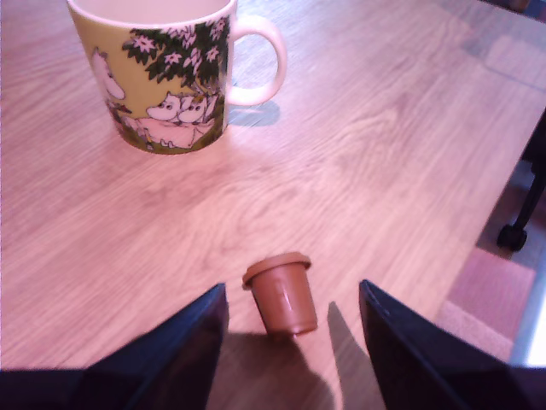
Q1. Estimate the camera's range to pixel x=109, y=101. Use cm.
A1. 21.0 cm

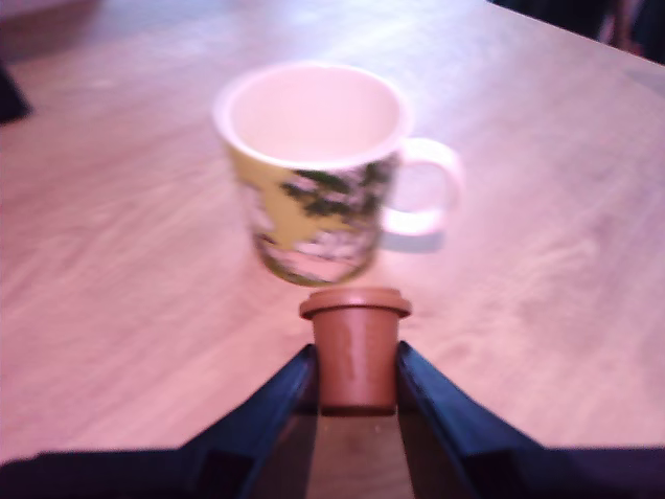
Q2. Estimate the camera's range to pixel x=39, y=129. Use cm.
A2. 32.2 cm

